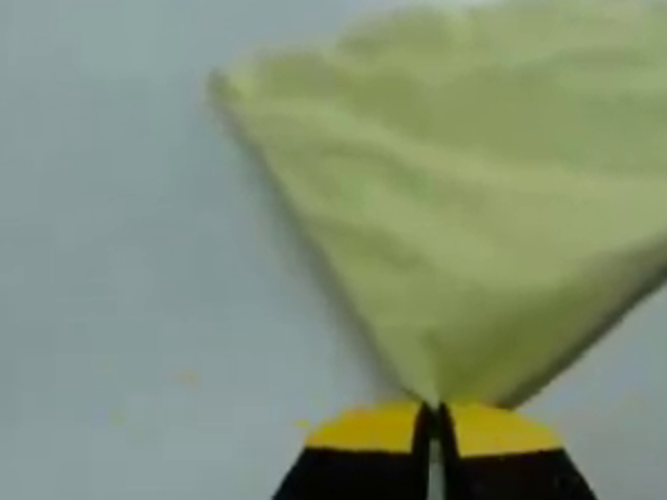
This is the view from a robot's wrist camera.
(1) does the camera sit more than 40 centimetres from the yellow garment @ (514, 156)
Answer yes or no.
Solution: no
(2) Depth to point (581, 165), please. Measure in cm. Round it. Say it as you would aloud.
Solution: eighteen centimetres
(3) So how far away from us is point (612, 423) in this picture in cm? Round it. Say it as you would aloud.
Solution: twelve centimetres
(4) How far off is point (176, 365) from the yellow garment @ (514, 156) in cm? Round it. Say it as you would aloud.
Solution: fifteen centimetres
